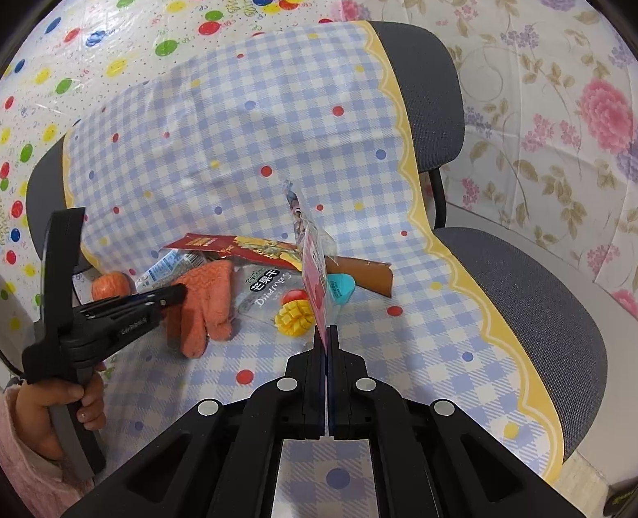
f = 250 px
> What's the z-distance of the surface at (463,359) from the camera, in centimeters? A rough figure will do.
17 centimeters.
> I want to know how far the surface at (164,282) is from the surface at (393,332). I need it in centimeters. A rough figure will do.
27 centimeters.
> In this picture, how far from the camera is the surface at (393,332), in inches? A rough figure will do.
8 inches.
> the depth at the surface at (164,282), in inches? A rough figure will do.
11 inches.
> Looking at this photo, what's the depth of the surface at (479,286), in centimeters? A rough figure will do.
23 centimeters.
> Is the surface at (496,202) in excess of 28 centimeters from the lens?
Yes.
